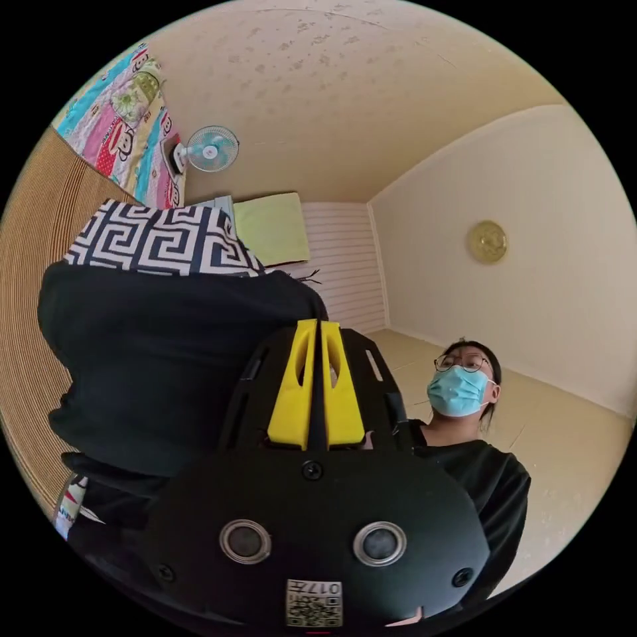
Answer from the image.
Could you estimate how far pixel (479, 312) is from the camera? Use meters.
1.77m
Could you estimate how far pixel (292, 239) is from the camera? Use meters.
2.37m
Could you estimate how far pixel (401, 381) is from the camera? Use meters.
1.82m
Could you estimate how far pixel (347, 286) is from the camera? Use meters.
3.09m
Could you estimate how far pixel (378, 299) is from the camera? Use meters.
3.36m
Could you estimate how far pixel (288, 269) is from the camera? Use meters.
2.58m
distance from camera to pixel (402, 267)? Use meters.
2.80m
